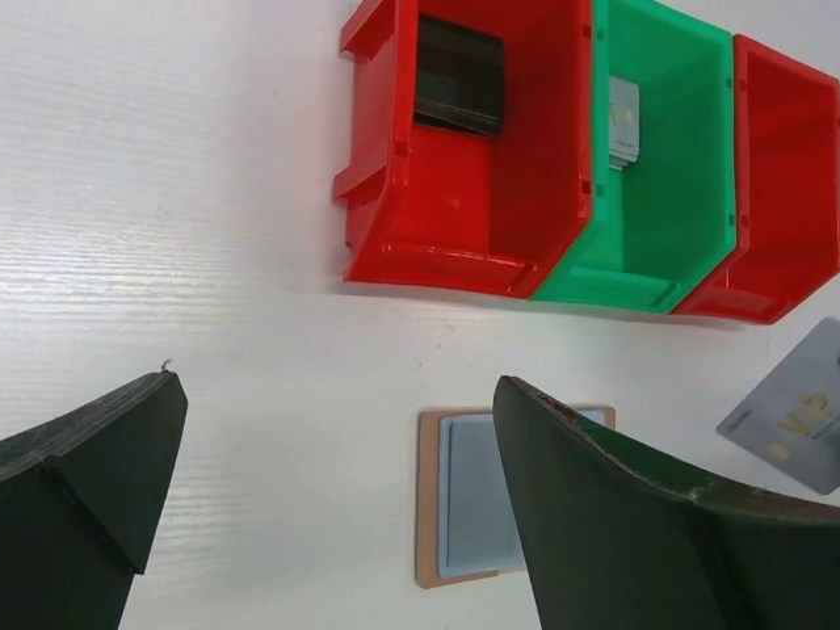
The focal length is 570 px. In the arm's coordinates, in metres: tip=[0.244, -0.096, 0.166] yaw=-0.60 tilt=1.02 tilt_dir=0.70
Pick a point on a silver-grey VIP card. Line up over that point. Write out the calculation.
Silver-grey VIP card: pixel (827, 394)
Going straight down, the gripper lands at: (225, 373)
Gap right in the image: about 0.241 m
Gap up in the image: about -0.007 m
Image right, in the arm's axes = (cos(yaw), sin(yaw)) = (cos(-0.60), sin(-0.60)) = (0.825, -0.565)
Image up, in the arm's axes = (-sin(yaw), cos(yaw)) = (0.565, 0.825)
Move = gap right * image right + gap up * image up = 0.241 * (0.825, -0.565) + (-0.007) * (0.565, 0.825) = (0.195, -0.142) m
Target = tip + move = (0.244, -0.096) + (0.195, -0.142) = (0.439, -0.238) m
Distance to move = sqrt(0.195^2 + (-0.142)^2) = 0.241 m
Lined up already (within 0.02 m)? 0.241 >= 0.02, so no
